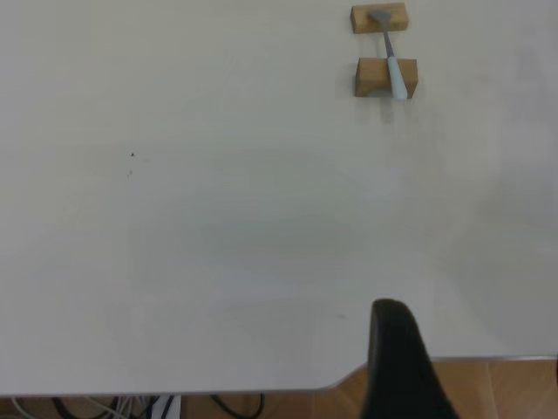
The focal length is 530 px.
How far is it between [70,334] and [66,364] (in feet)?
0.082

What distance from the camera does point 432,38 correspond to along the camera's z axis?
2.016 ft

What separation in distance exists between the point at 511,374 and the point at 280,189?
1.122m

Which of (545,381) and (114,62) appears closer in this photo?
(114,62)

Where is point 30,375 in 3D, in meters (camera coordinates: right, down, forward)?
(-0.211, 0.133, 0.449)

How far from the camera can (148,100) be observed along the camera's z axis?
1.885 ft

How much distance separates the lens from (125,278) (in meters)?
0.487

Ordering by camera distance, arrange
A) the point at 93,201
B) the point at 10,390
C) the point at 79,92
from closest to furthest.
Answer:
the point at 10,390 → the point at 93,201 → the point at 79,92

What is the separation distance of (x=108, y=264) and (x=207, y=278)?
92 mm

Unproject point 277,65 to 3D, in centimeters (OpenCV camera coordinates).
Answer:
(-0.8, -16.8, 59.8)

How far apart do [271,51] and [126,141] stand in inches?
7.57

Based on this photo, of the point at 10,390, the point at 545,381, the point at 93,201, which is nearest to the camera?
the point at 10,390

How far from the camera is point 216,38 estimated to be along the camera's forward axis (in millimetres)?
614

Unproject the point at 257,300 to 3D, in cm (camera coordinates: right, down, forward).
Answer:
(-2.4, 7.6, 47.7)

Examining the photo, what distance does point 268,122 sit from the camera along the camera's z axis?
56.3 cm

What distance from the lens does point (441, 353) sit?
0.458 m

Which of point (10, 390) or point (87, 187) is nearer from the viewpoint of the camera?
point (10, 390)

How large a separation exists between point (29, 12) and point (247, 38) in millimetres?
259

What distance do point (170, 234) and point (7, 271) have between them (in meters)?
0.148

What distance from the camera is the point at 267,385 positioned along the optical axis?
446mm

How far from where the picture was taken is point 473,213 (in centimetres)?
51.6

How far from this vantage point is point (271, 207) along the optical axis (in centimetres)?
51.9

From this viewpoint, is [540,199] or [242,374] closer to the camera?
[242,374]
